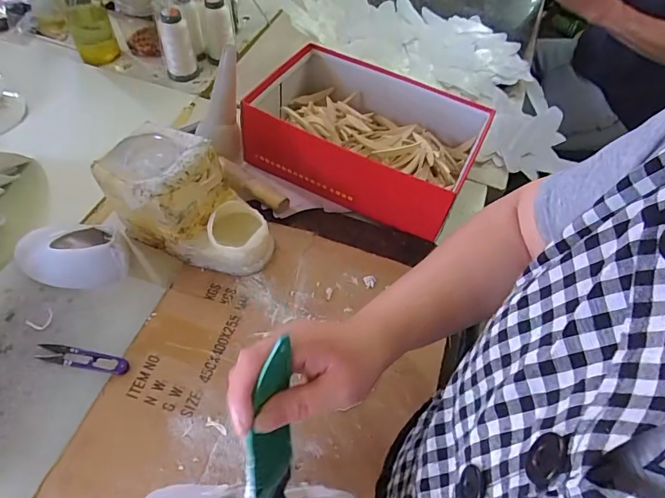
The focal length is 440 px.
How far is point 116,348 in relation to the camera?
49.5cm

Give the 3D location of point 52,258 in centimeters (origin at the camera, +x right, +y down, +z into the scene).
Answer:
(-33.1, 1.2, 52.5)

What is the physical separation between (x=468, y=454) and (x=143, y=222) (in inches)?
18.09

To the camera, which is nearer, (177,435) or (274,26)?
(177,435)

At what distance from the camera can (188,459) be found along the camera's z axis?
435mm

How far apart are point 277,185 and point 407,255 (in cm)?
21.7

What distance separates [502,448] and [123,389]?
0.40 m

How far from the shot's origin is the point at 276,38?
93.8 centimetres

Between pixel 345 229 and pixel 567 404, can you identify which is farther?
pixel 345 229

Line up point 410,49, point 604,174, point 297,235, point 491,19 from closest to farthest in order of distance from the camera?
point 604,174 < point 297,235 < point 410,49 < point 491,19

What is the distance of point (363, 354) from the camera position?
1.011 ft

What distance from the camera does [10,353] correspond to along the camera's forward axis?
0.49 m

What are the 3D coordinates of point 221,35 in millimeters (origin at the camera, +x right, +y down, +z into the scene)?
(-216, -417, 869)

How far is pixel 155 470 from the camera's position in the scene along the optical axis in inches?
16.87

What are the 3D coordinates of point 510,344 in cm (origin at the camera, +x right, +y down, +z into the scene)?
(10.4, 5.6, 25.9)

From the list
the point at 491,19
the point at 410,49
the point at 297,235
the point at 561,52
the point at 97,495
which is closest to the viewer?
the point at 97,495

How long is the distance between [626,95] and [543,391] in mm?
1154

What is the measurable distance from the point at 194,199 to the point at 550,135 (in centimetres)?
66.6

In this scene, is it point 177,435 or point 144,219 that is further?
point 144,219

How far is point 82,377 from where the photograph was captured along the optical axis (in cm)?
47.6

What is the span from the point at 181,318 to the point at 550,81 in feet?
3.88

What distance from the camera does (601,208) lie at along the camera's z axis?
0.841 feet

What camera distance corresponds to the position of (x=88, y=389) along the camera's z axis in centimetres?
47.0
